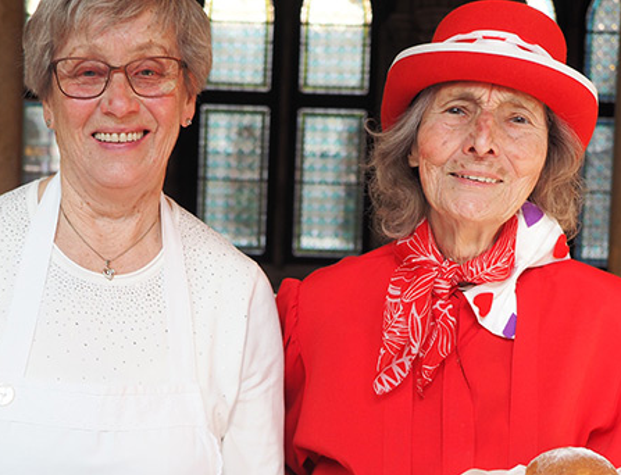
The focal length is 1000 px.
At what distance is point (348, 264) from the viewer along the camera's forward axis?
2068 millimetres

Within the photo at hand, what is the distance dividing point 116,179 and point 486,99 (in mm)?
696

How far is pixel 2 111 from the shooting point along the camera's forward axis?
5.61 meters

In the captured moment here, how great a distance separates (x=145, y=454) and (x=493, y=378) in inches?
25.0

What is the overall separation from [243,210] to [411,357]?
36.5 ft

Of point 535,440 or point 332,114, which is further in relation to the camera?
point 332,114

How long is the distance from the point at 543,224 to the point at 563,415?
0.36 metres

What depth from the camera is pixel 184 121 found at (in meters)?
1.80

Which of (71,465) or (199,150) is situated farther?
(199,150)

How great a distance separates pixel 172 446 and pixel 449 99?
2.69ft

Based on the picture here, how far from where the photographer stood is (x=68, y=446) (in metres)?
1.56

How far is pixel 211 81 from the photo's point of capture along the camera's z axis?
42.2 ft

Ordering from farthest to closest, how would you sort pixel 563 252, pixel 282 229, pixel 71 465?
pixel 282 229 → pixel 563 252 → pixel 71 465

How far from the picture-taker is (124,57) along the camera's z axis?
1.66m

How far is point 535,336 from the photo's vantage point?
1802 millimetres

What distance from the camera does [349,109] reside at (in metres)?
12.9

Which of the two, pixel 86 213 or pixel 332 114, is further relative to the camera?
pixel 332 114

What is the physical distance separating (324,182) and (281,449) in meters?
11.2

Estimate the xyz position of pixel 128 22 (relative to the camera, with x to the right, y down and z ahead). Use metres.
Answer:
(-0.30, -0.36, 1.66)

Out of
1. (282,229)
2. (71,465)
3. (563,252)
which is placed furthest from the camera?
(282,229)

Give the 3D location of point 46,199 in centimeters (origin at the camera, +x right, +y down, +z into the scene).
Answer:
(-46, -7, 172)

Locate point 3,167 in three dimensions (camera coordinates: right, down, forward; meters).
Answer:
(-1.74, -0.40, 5.58)

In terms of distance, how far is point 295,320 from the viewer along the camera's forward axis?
6.66 ft
